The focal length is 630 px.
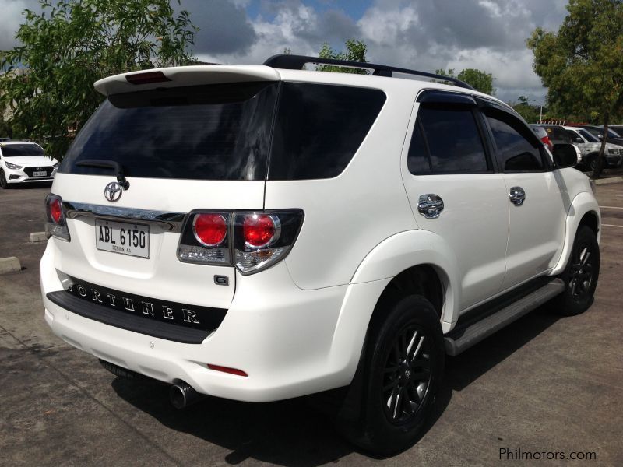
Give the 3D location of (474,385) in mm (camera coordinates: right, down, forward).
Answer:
(1043, 973, 4055)

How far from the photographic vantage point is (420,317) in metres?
3.21

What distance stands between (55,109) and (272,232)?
595cm

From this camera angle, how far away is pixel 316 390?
2734 mm

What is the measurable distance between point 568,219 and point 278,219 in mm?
3299

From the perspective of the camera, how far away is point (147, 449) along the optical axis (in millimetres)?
3250

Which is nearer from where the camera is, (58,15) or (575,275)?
(575,275)

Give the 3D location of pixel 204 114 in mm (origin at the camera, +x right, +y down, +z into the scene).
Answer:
(-483, -536, 2863)

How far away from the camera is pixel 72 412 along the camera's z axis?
12.1 feet

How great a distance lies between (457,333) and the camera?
372cm

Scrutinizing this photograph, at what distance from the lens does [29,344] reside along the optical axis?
481 cm

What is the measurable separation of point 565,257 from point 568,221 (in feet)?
0.94

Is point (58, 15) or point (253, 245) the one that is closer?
point (253, 245)

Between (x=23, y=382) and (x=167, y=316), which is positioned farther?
(x=23, y=382)

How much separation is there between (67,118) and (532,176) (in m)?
5.55

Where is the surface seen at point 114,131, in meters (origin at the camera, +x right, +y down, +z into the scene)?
(-1.01, -0.52, 3.25)

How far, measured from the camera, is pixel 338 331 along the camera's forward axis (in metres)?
2.76

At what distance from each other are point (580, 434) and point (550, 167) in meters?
2.20

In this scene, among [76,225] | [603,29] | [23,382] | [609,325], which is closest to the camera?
[76,225]

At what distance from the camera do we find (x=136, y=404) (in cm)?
379

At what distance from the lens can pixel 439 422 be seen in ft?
11.7

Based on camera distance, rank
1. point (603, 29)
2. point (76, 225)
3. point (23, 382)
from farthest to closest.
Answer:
point (603, 29) > point (23, 382) > point (76, 225)

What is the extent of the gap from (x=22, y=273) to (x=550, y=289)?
18.6ft
